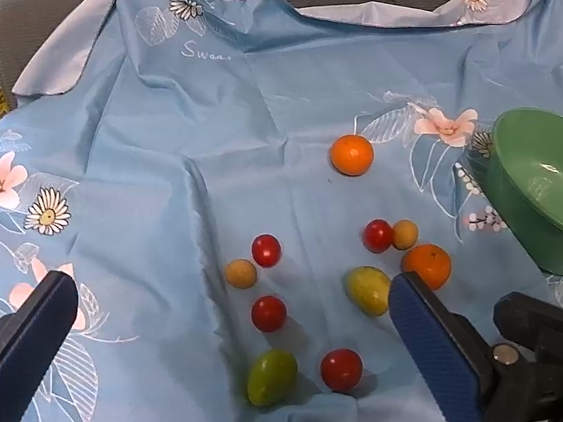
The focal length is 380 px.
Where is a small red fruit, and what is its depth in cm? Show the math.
Position in the image: (268, 313)
Opposite edges: (255, 327), (282, 300)
Apparent size = √((282 - 255)² + (327 - 300)²) = 38 px
Actual size ≈ 2.9 cm
Distance = focal length · actual size / apparent size = 380 · 2.9 / 38 = 29.0 cm
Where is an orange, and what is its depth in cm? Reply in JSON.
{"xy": [427, 260], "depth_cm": 27.2}
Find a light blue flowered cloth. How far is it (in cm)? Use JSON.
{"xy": [177, 134], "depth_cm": 45.6}
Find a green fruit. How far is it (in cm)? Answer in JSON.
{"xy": [272, 376], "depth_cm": 22.4}
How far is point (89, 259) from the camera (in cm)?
32.6
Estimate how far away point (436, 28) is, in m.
0.62
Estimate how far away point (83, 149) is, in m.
0.44
